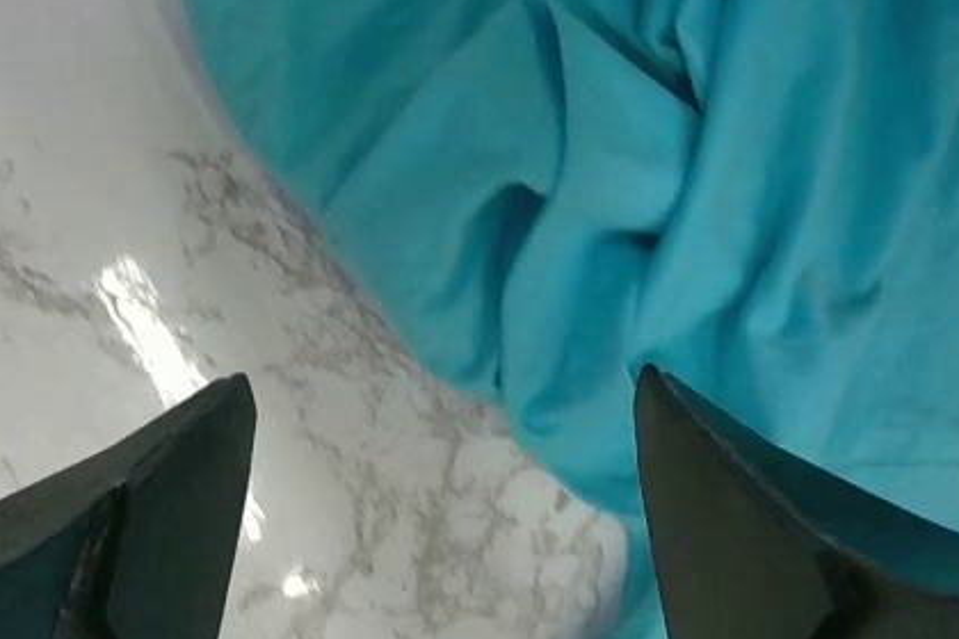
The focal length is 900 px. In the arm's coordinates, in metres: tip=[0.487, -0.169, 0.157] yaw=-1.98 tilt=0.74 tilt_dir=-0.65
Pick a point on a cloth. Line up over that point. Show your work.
Cloth: at (677, 81)
Spot straight below the gripper: (365, 288)
Error right in the image ~ 0.099 m
Error up in the image ~ 0.058 m
Image right, in the arm's axes = (cos(yaw), sin(yaw)) = (cos(-1.98), sin(-1.98)) = (-0.398, -0.917)
Image up, in the arm's axes = (-sin(yaw), cos(yaw)) = (0.917, -0.398)
Move = error right * image right + error up * image up = 0.099 * (-0.398, -0.917) + 0.058 * (0.917, -0.398) = (0.014, -0.114) m
Goal = tip + move = (0.487, -0.169) + (0.014, -0.114) = (0.501, -0.283) m
Distance to move = sqrt(0.014**2 + (-0.114)**2) = 0.115 m
Lined up to begin with (within 0.02 m)? 0.115 >= 0.02, so no
